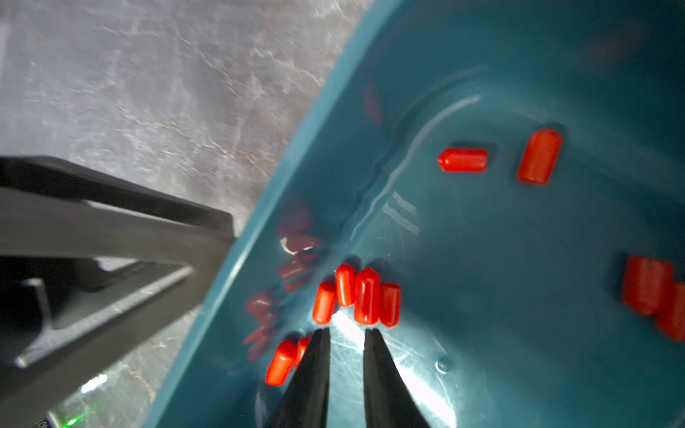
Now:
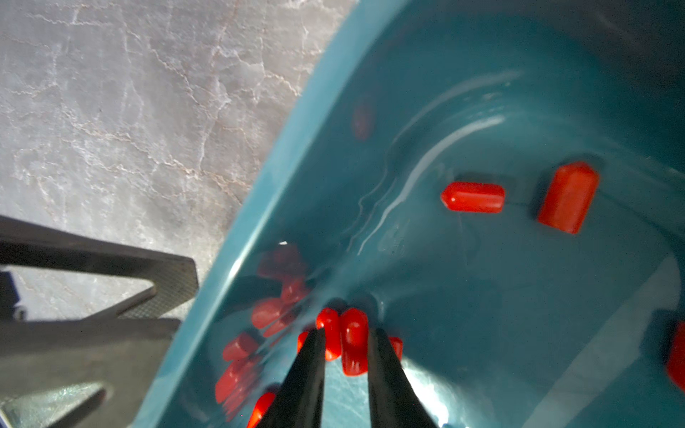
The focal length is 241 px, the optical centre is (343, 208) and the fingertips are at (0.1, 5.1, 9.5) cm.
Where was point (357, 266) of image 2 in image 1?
[368, 224]
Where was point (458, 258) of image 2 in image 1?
[452, 213]
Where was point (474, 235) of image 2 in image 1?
[463, 190]
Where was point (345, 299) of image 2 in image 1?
[357, 253]
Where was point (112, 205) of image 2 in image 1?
[156, 184]
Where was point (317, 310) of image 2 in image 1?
[333, 263]
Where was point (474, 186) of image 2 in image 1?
[463, 150]
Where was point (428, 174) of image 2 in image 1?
[426, 144]
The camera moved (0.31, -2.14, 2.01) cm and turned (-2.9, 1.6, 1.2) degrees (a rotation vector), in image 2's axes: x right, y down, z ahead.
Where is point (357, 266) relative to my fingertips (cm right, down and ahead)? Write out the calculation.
Match in image 1: (368, 224)
Lens distortion: small
Without the rotation = (368, 224) rotated by (2.9, -1.6, -1.2) degrees = (361, 211)
Disparity in y = 211 - 266 = -55 px
Pixels from centre = 211 - 208 = 3 px
Depth = (focal length * move down - pixels from centre * move ahead) / disparity = (241 * (-2.14) - 3 * 2.01) / (-55) = (-515.74 - 6.03) / (-55) = -521.77 / (-55) = 9.5 cm
Right of the camera: about 0.6 cm
Down from the camera: about 2.1 cm
From the fingertips = (right, down, depth) - fingertips = (0.6, 2.1, 9.5) - (0.1, 5.1, 9.5) = (0.5, -3.0, 0.0) cm
Would the fingertips close on that exact spot? no
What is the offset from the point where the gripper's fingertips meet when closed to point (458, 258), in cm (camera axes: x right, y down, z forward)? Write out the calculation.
Match in image 1: (452, 213)
Lens distortion: small
Without the rotation = (452, 213) rotated by (2.9, -1.6, -1.2) degrees = (444, 199)
Disparity in y = 199 - 258 = -59 px
Pixels from centre = 199 - 208 = -9 px
Depth = (focal length * move down - pixels from centre * move ahead) / disparity = (241 * (-2.14) - (-9) * 2.01) / (-59) = (-515.74 - (-18.09)) / (-59) = -497.65 / (-59) = 8.4 cm
Right of the camera: about 4.0 cm
Down from the camera: about 1.6 cm
From the fingertips = (right, down, depth) - fingertips = (4.0, 1.6, 8.4) - (0.1, 5.1, 9.5) = (3.9, -3.5, -1.1) cm
Would the fingertips close on that exact spot? no
